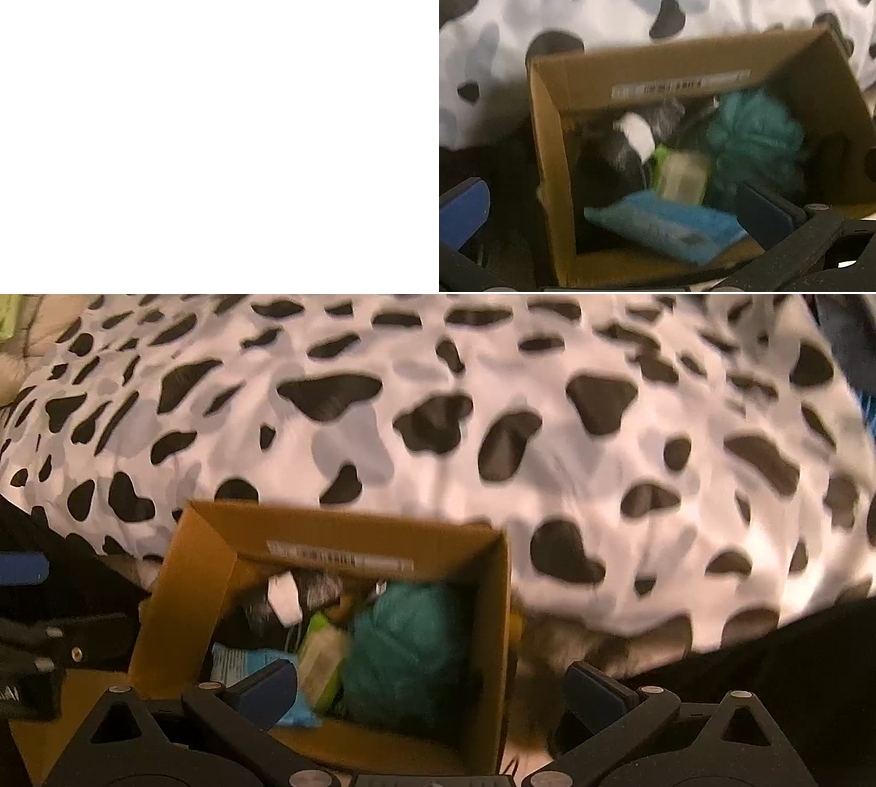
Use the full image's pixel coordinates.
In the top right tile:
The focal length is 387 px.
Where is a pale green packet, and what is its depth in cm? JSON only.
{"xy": [680, 175], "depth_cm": 35.3}
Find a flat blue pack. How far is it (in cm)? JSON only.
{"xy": [662, 223], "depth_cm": 26.6}
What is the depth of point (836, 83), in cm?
30.5
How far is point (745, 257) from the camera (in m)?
0.234
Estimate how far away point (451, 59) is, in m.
0.321
